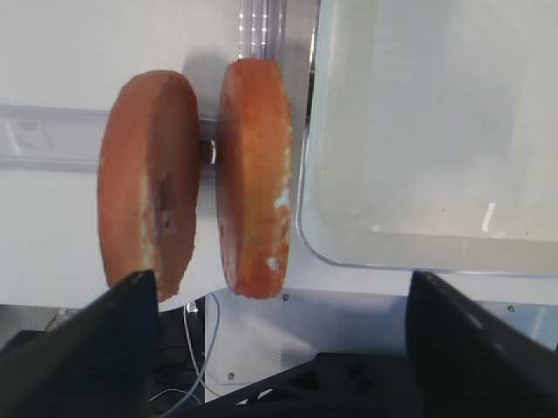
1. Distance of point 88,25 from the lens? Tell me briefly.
The range from the camera to point 88,25 is 20.9 centimetres.
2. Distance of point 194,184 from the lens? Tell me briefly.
The range from the camera to point 194,184 is 20.8 centimetres.
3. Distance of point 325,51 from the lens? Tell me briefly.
The range from the camera to point 325,51 is 21.2 centimetres.
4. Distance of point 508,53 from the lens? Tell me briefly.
The range from the camera to point 508,53 is 21.2 centimetres.
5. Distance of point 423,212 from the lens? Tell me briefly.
The range from the camera to point 423,212 is 24.6 centimetres.
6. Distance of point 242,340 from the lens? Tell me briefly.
The range from the camera to point 242,340 is 56.1 centimetres.
